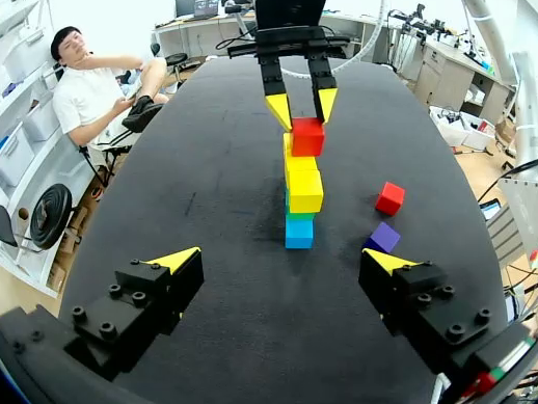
Looking through the camera, the purple cube at pixel 384,239 is about 224mm away.
Looking at the centred yellow cube at pixel 305,187 and the blue cube at pixel 298,229, the camera sits closer to the centred yellow cube.
The width of the blue cube at pixel 298,229 is 30mm.
